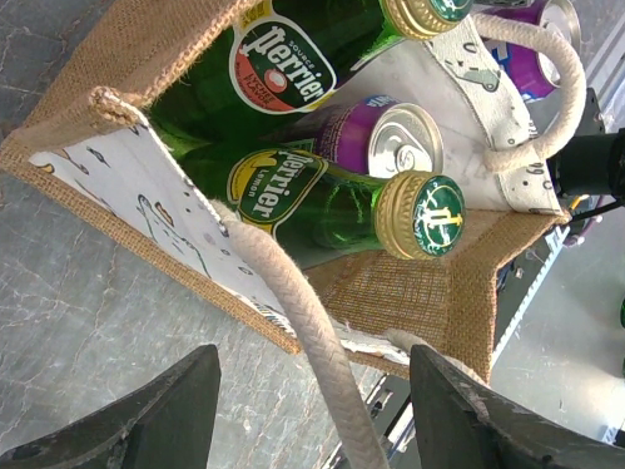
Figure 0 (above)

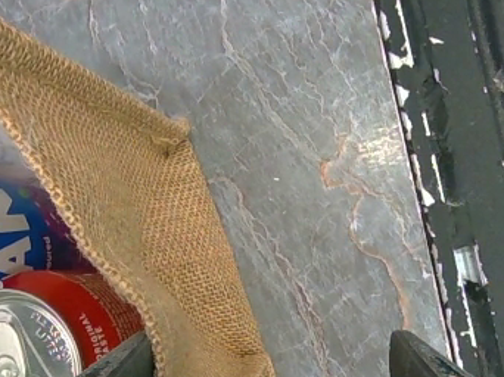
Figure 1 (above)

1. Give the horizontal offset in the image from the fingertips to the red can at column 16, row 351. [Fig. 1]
left by 80mm
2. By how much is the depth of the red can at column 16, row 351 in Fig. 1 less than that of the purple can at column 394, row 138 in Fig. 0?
56mm
